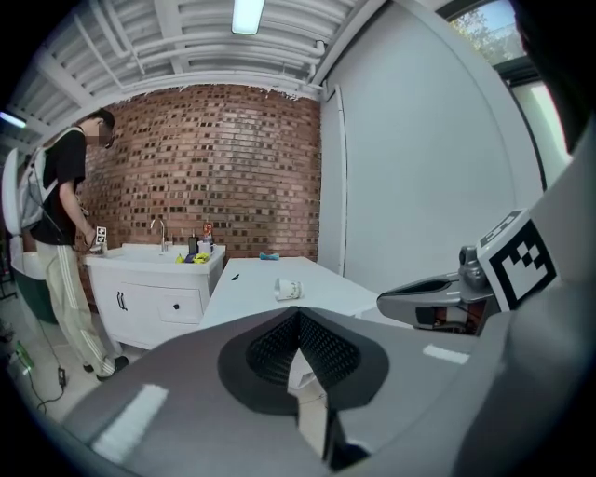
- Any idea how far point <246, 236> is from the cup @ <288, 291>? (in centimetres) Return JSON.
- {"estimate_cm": 82.7}
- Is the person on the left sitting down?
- No, the person is standing.
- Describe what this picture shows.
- A robot gripper faces a white table with a cup lying on it, while a person with a backpack stands by a sink near a brick wall.
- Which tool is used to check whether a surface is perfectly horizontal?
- A spirit level
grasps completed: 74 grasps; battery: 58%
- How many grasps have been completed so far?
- 74 grasps
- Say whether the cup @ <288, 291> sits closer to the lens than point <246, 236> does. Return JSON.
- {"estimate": true}
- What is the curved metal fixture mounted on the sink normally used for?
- It is a faucet, used to supply running water for washing.
